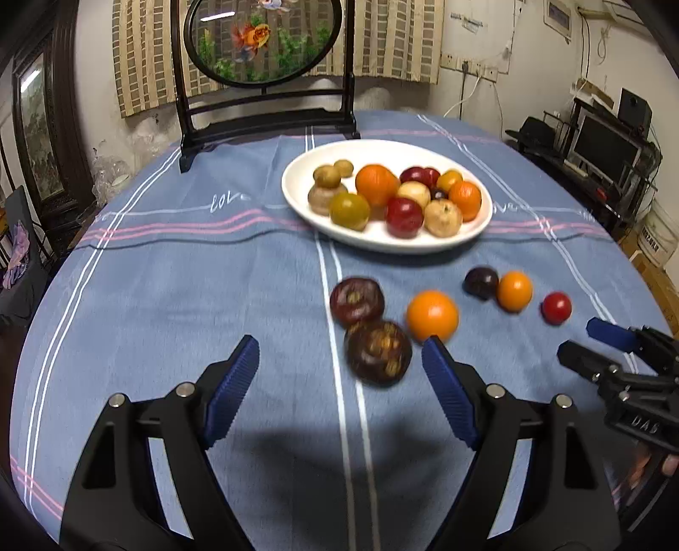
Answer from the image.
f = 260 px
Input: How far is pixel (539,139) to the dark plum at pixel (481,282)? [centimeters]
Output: 125.7 cm or so.
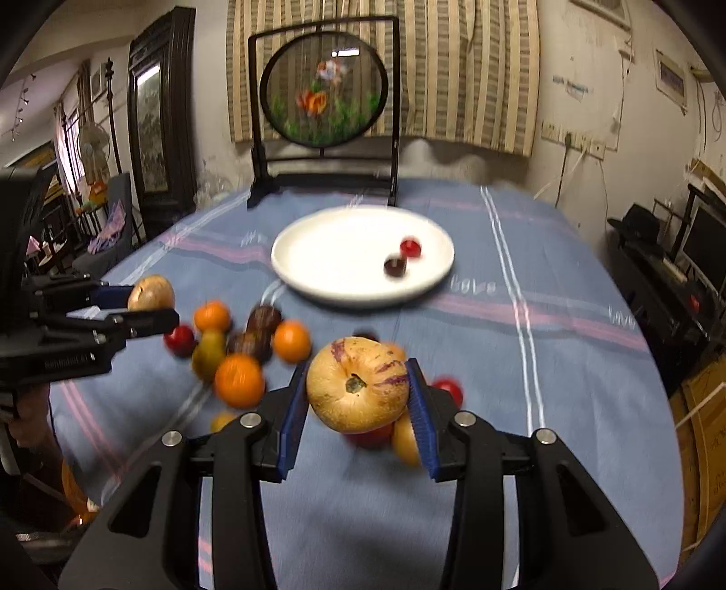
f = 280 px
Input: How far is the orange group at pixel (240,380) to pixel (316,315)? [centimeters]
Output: 13.1 cm or so.
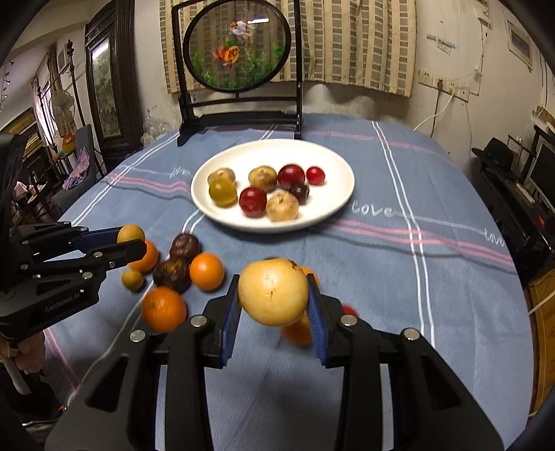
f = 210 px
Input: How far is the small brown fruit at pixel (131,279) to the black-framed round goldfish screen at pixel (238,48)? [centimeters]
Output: 56.6 cm or so.
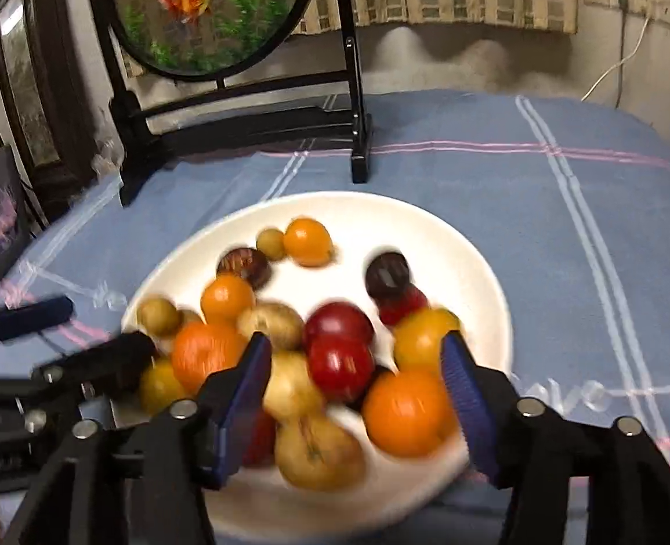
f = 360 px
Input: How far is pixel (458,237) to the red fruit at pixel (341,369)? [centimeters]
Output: 12.9 cm or so.
